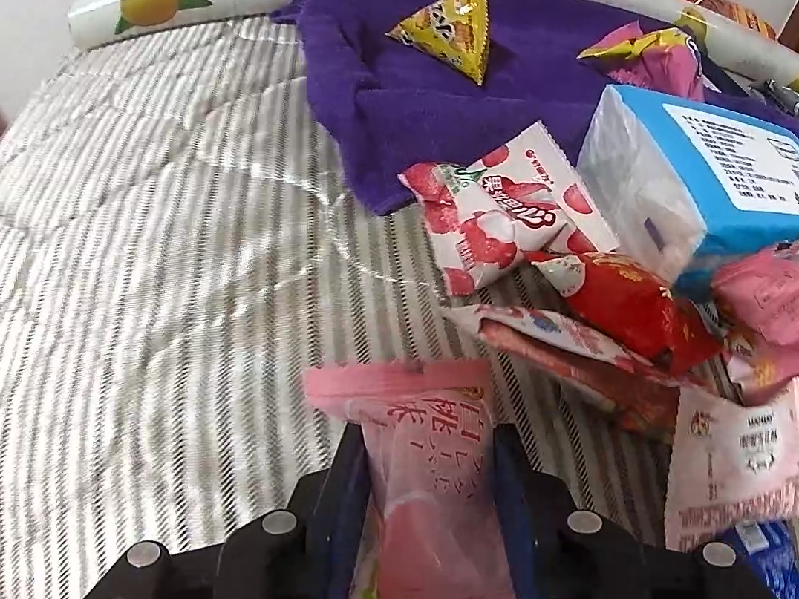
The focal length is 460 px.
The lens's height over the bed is 5 inches.
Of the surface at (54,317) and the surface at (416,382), the surface at (416,382) is higher.
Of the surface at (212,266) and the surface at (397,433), the surface at (212,266) is lower.
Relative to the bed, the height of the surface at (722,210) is 2 inches.
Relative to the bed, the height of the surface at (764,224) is 2 inches.
